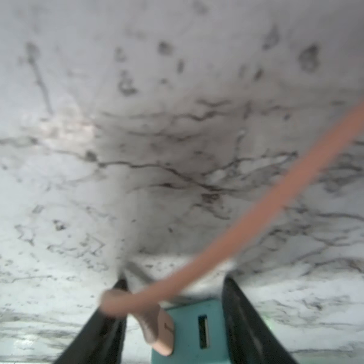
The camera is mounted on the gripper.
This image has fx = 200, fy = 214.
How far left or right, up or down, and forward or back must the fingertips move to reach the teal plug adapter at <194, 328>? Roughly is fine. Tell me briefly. That's 8 mm right, 15 mm down and 6 mm back.
